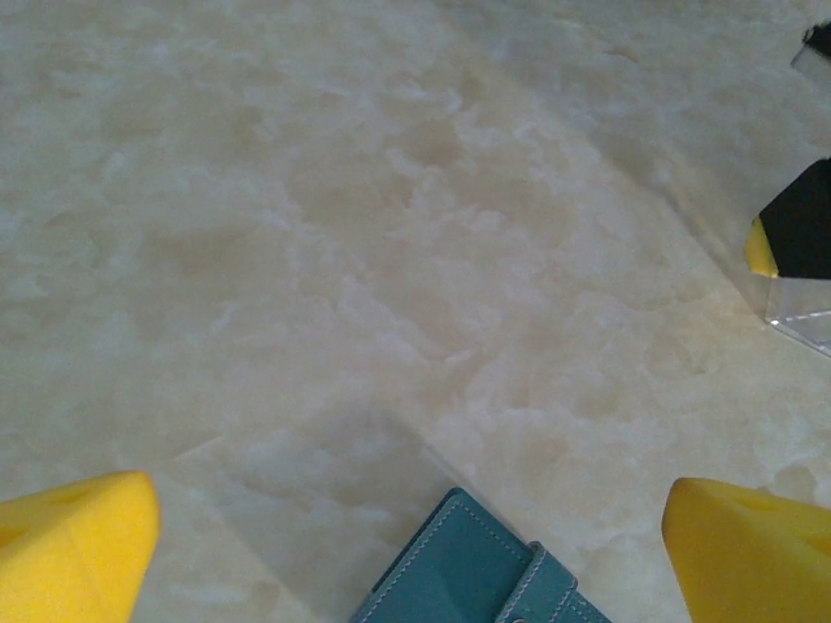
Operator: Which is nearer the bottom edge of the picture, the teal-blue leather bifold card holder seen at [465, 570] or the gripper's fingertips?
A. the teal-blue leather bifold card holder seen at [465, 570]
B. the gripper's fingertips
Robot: A.
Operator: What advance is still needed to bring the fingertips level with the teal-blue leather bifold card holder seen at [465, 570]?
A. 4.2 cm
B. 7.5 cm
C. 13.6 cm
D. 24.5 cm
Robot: B.
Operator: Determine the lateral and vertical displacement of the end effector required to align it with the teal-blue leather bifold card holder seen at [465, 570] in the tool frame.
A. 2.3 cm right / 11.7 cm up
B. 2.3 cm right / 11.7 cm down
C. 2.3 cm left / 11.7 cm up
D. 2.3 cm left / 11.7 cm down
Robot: B.
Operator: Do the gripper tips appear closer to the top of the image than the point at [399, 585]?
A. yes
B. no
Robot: A.
